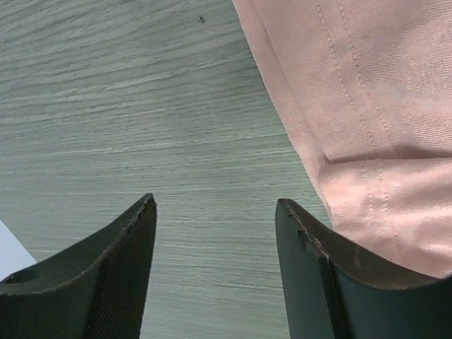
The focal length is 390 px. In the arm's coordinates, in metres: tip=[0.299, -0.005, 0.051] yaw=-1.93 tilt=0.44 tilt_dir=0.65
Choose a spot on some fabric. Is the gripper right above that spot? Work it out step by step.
Fabric: at (394, 29)
Spot straight below the gripper: (251, 147)
Gap right in the image ≈ 0.047 m
Gap up in the image ≈ 0.063 m
Image right, in the arm's axes = (cos(yaw), sin(yaw)) = (cos(-1.93), sin(-1.93)) = (-0.352, -0.936)
Image up, in the arm's axes = (-sin(yaw), cos(yaw)) = (0.936, -0.352)
Move = gap right · image right + gap up · image up = 0.047 · (-0.352, -0.936) + 0.063 · (0.936, -0.352) = (0.042, -0.066) m
New position = tip + move = (0.299, -0.005) + (0.042, -0.066) = (0.341, -0.071) m
Length of the move = √(0.042² + (-0.066)²) = 0.078 m
Lined up (within 0.02 m)? 0.078 ≥ 0.02, so no
